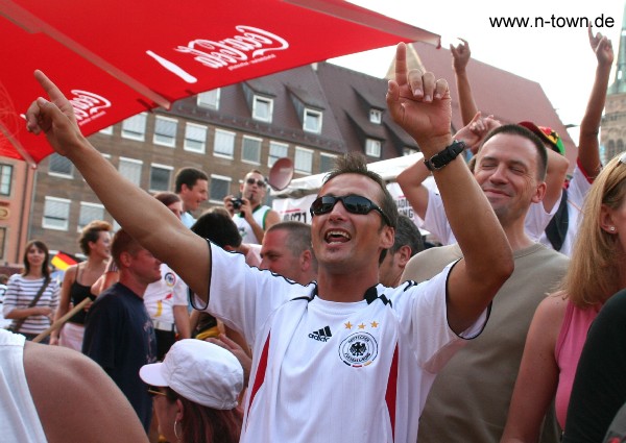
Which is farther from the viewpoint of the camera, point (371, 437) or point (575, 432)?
point (371, 437)

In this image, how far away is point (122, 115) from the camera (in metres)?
5.15

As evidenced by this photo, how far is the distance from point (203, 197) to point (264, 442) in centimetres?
540

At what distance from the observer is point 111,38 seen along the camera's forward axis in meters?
4.63

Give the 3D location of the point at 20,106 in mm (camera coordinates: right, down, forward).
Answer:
(-1667, -654, 4859)

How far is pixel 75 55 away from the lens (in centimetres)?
473

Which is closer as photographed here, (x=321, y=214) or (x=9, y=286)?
(x=321, y=214)

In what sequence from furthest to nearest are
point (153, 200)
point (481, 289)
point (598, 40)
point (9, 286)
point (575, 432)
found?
point (9, 286)
point (598, 40)
point (153, 200)
point (481, 289)
point (575, 432)

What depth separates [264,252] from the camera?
5.06 metres

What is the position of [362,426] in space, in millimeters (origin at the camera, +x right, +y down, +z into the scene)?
(151, 625, 2594)

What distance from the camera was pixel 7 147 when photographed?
205 inches

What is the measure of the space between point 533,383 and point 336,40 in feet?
7.17

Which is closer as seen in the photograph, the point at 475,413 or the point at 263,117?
the point at 475,413

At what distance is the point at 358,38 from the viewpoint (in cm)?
422

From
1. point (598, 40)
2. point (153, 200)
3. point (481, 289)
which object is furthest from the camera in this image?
point (598, 40)

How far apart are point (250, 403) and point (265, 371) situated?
12cm

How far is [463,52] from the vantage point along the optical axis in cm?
495

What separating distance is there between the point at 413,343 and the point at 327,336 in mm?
282

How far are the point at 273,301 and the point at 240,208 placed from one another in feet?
15.3

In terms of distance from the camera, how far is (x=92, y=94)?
16.4 ft

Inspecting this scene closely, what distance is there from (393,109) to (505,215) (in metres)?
1.20

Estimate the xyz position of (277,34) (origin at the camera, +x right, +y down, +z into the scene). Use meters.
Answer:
(-0.18, -0.96, 4.38)

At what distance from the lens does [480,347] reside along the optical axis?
3203mm
